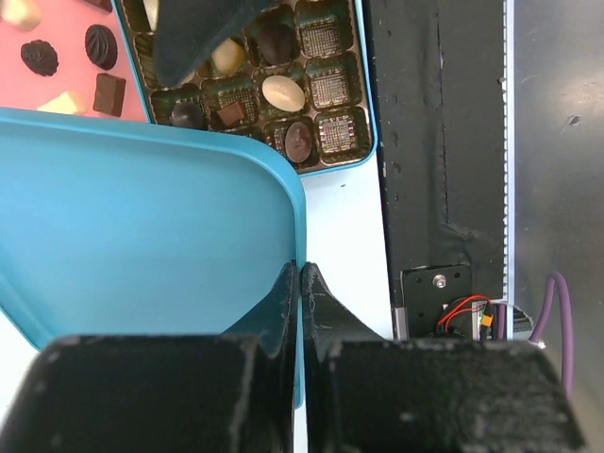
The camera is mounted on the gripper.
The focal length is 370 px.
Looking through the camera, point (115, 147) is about 13.4cm away.
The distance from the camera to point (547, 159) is 36.0cm.
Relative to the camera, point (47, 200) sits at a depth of 16.4cm.
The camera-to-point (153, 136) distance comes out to 12.0cm.
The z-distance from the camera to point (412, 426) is 3.0cm.
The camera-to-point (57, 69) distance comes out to 33.7cm.
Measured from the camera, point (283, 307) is 10.0cm away.
